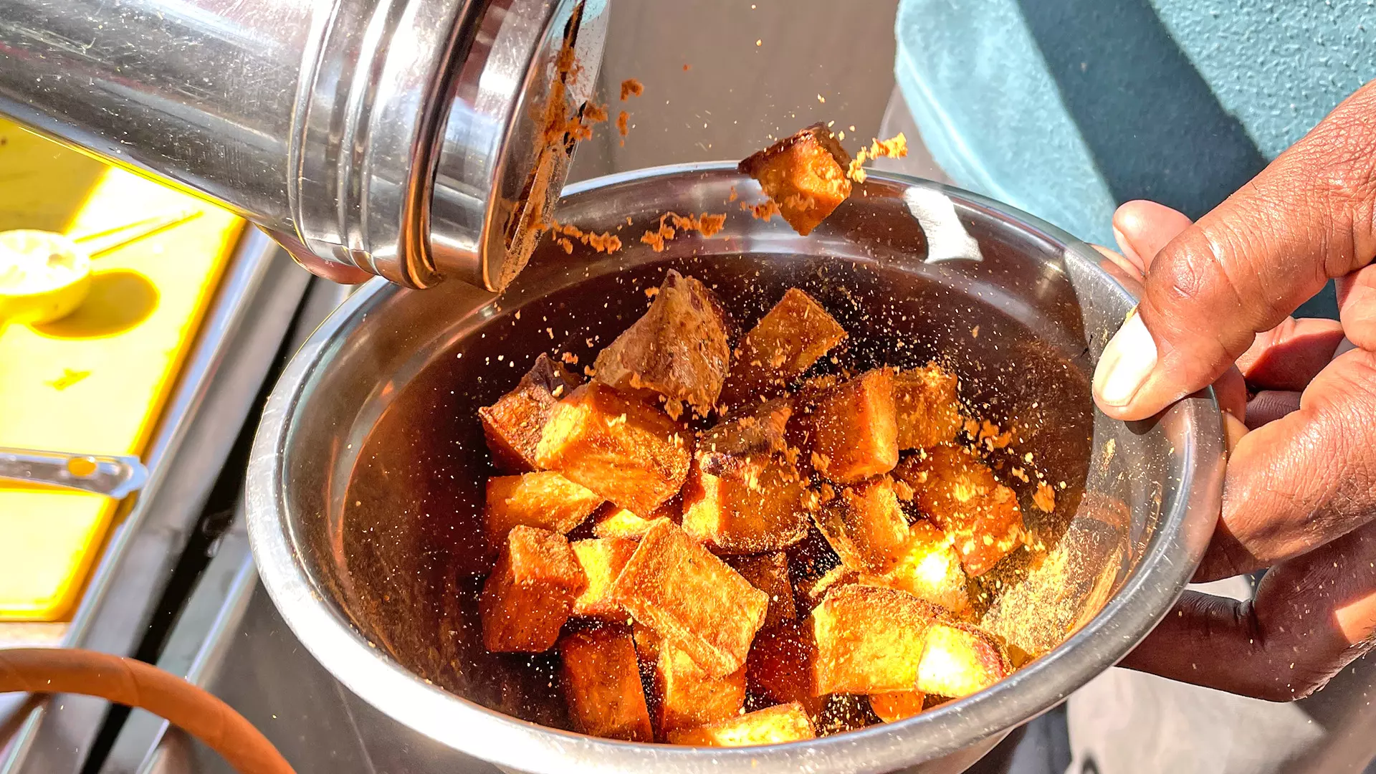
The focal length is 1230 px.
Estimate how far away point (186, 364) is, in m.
0.367
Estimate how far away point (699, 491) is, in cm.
27.8
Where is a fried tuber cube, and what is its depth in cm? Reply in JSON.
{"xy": [617, 448], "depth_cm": 26.7}
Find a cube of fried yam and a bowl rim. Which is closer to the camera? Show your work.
Cube of fried yam: at (691, 598), depth ~ 25.4 cm
Bowl rim: at (795, 755), depth ~ 18.9 cm
Depths: 18.9 < 25.4
Answer: bowl rim
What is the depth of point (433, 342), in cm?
27.1
